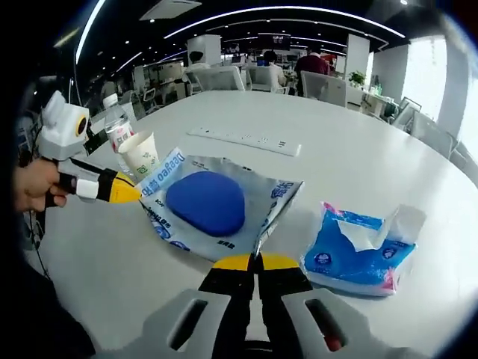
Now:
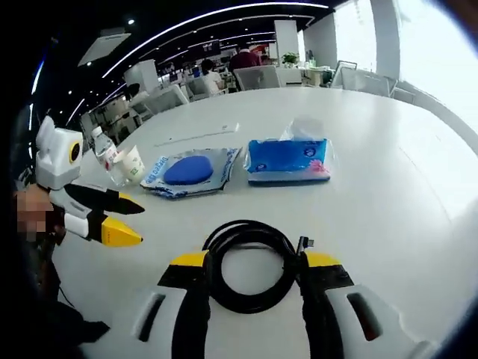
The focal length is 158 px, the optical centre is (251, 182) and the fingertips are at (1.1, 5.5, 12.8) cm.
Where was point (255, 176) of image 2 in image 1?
[310, 276]
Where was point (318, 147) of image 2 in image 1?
[401, 250]
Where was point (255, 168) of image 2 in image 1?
[315, 258]
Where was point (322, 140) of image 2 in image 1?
[410, 245]
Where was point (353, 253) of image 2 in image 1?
out of view
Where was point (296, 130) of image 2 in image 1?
[393, 223]
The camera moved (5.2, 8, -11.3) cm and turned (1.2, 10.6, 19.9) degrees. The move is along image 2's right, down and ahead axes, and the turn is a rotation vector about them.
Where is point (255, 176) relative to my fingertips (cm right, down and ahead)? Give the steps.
In image 1: (310, 276)
Lens distortion: significant, but it mostly cancels in the depth
Corrected for the turn = (310, 276) rotated by (-1.2, -10.6, -19.9) degrees = (306, 255)
Shift in y = 255 - 176 = 79 px
Pixels from centre = 255 - 182 = 73 px
Depth = (focal length * move down - pixels from centre * move ahead) / shift = (158 * 8 - 73 * (-11.3)) / 79 = (1264 - (-824.9)) / 79 = 2088.9 / 79 = 26.4 cm
Right of the camera = (x - centre x) * depth / focal length = (255 - 251) * 26.4 / 158 = 0.7 cm
Down from the camera = (y - centre y) * depth / focal length = (176 - 182) * 26.4 / 158 = -1.0 cm
Offset = (right, down, depth) - fingertips = (0.7, -1.0, 26.4) - (1.1, 5.5, 12.8) = (-0.4, -6.5, 13.6) cm
Is that point where the fingertips would close? no
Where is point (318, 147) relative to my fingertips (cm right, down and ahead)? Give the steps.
In image 1: (401, 250)
Lens distortion: too large to triangulate
Depth ≈ 24.6 cm
Right of the camera ≈ 11.4 cm
Down from the camera ≈ -5.8 cm
Offset = (right, down, depth) - fingertips = (11.4, -5.8, 24.6) - (1.1, 5.5, 12.8) = (10.3, -11.3, 11.8) cm
Is that point where the fingertips would close? no
